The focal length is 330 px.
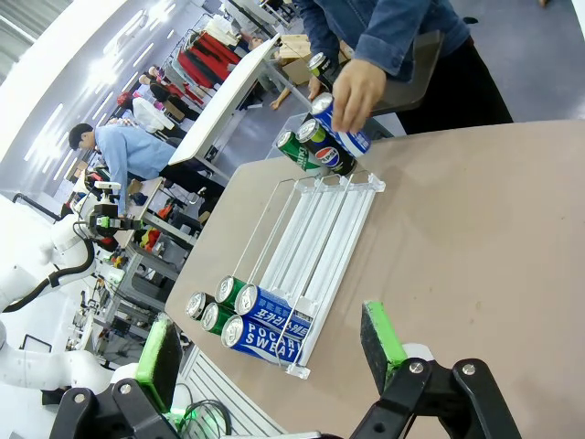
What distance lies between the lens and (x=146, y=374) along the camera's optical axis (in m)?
0.093

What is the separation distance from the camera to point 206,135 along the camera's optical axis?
188.4 cm

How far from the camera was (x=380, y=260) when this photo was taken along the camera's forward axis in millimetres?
529

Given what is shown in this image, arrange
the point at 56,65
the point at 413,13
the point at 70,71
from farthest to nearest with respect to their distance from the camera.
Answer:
the point at 70,71
the point at 56,65
the point at 413,13

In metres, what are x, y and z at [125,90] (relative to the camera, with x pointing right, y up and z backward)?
(-2.297, 1.870, -3.925)

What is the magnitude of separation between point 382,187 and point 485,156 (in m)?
0.201

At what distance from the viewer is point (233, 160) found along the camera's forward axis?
3.844m

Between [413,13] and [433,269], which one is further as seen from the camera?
[413,13]

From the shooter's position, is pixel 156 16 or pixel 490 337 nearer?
pixel 490 337

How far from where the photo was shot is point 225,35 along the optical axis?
3.488 m

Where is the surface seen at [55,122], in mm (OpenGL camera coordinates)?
(-3136, 1375, -3459)

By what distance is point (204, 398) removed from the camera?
2.941ft

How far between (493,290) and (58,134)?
482.1cm

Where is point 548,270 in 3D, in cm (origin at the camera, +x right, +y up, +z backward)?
(31.2, -5.3, -31.9)

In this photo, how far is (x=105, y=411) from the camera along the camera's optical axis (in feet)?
0.258

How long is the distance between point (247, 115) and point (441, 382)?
4657 millimetres

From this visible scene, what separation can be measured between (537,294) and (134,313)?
2988 mm

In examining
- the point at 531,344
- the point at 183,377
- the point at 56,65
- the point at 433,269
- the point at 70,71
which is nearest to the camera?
the point at 531,344

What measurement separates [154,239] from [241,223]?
294.5 centimetres

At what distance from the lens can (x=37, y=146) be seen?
11.130ft

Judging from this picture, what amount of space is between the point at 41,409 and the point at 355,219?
2.048 m

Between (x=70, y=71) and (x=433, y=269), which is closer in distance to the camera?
(x=433, y=269)

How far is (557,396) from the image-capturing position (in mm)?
241
